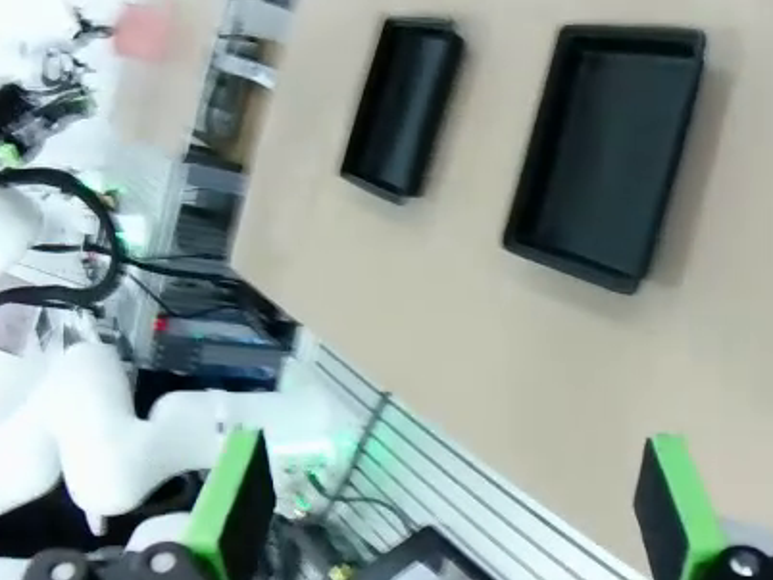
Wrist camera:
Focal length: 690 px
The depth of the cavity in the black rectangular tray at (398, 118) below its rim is 2.8 cm.
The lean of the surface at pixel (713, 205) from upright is 90°.
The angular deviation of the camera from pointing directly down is 54°.
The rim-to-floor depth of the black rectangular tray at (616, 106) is 2.9 cm.
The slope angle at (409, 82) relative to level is 3°.
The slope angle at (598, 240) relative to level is 2°.
